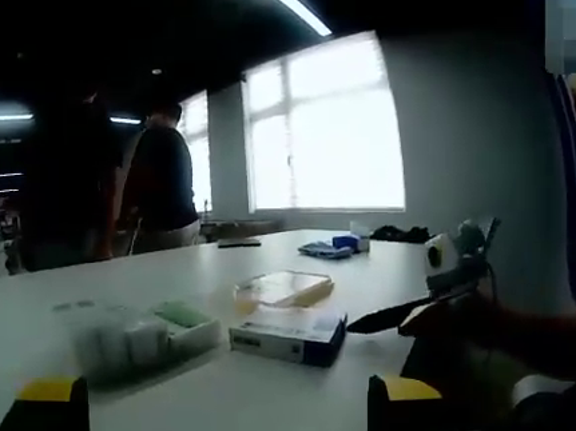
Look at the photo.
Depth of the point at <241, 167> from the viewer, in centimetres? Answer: 340.7 cm.
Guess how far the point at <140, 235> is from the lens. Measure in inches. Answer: 53.1 in.
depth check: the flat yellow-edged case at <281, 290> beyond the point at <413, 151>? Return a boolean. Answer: False
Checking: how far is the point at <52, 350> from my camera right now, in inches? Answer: 10.1 in.
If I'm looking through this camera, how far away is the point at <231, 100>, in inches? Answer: 135.0 in.
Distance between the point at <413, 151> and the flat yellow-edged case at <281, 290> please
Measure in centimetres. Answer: 220.5 cm.
